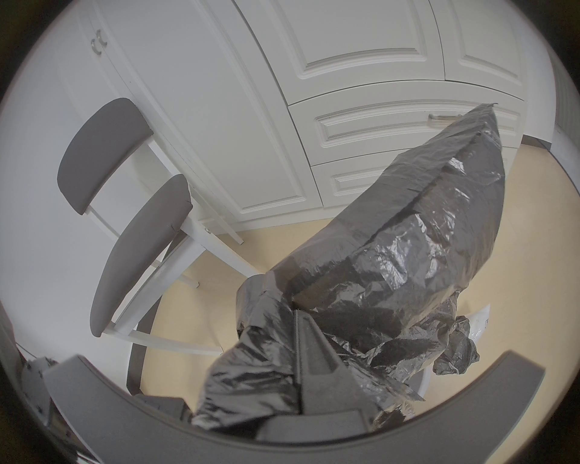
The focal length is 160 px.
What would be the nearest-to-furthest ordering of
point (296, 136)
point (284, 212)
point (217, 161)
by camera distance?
1. point (296, 136)
2. point (217, 161)
3. point (284, 212)

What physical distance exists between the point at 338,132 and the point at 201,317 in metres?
0.856

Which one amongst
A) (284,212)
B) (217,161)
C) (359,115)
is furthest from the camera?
(284,212)

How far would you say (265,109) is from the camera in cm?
32.3

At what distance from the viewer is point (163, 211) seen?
238mm

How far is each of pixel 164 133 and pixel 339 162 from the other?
0.569 metres

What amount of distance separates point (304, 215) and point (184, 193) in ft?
1.539

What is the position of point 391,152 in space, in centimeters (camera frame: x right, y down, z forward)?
(28.7, -22.4, 36.2)

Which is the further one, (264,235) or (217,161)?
(264,235)

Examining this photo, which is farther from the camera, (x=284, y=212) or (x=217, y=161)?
(x=284, y=212)

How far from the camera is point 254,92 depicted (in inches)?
11.39

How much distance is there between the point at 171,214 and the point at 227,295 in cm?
50.8

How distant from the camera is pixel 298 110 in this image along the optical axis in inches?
12.50

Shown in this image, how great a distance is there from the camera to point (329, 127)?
34.4 centimetres

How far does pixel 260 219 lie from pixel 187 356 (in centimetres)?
71.4

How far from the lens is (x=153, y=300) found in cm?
21.9

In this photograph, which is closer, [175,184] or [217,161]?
[175,184]

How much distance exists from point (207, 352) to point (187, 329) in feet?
0.890

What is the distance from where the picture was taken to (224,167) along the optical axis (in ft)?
1.588

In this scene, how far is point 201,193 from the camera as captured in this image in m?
0.597

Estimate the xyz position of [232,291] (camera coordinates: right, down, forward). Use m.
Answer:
(-0.240, 0.250, 0.615)

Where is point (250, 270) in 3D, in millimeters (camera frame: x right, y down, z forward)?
(-93, 91, 367)

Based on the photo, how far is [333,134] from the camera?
0.357 m
